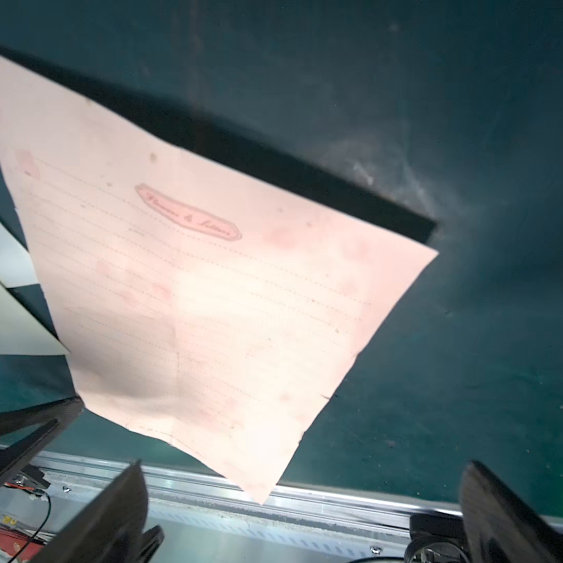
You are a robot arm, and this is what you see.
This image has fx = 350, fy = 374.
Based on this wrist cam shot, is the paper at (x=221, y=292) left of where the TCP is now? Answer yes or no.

Yes

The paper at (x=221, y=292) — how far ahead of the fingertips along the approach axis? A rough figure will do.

Approximately 6 cm

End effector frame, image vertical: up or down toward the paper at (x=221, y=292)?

Up

